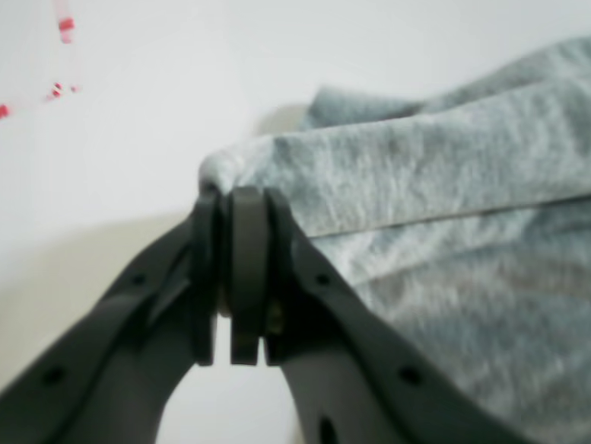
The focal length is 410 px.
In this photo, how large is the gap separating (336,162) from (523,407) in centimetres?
12.0

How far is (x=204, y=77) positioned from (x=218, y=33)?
23 mm

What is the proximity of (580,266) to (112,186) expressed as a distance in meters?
0.21

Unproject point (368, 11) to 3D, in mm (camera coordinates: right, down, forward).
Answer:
(32, -95, 198)

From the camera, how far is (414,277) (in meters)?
0.17

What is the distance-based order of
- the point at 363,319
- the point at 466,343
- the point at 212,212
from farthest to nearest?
the point at 466,343, the point at 212,212, the point at 363,319

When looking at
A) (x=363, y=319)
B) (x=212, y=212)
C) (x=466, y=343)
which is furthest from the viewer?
(x=466, y=343)

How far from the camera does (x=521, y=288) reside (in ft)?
0.56

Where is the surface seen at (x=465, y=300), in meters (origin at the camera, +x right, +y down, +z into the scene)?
(0.065, 0.031, 0.171)

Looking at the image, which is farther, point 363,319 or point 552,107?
point 552,107

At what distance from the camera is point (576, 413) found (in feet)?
0.56

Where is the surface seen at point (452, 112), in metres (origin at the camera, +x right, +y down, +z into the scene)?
(0.060, -0.042, 0.173)

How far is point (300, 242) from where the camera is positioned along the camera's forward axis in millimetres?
99

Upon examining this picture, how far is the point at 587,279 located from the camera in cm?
17.4

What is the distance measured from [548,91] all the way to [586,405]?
0.401 feet

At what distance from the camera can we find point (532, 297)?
17.1 centimetres

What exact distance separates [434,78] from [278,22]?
0.08 metres

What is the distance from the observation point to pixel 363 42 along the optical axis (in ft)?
0.65

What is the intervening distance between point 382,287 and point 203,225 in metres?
0.10

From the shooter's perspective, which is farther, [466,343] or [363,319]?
[466,343]

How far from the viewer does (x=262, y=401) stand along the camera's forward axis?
187 mm

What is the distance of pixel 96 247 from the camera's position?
7.99 inches

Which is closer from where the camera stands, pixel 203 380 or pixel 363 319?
pixel 363 319
